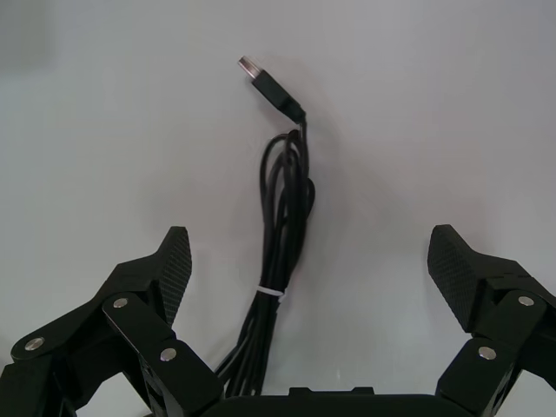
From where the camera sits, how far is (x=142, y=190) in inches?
8.13

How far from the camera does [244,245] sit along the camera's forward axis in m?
0.20

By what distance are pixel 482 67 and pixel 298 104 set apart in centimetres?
8.7

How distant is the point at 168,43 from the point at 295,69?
0.228ft

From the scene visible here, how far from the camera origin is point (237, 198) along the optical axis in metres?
0.20

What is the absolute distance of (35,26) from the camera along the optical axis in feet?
0.70

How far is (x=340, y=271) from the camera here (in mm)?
191

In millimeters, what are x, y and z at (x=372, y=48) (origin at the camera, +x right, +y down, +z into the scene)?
(45, -77, 181)

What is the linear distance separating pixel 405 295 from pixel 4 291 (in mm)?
232

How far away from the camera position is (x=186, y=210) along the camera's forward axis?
0.665 feet

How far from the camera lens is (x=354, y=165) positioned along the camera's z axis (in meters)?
0.19

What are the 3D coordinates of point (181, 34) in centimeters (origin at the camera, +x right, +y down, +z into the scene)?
(-5.0, -9.0, 19.7)

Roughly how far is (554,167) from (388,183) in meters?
0.07

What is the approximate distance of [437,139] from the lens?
179mm

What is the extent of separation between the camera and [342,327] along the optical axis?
7.58 inches

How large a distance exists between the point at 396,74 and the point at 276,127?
2.47 inches

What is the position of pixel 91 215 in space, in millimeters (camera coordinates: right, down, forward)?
(-105, 4, 213)

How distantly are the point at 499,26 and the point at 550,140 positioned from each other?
0.187ft
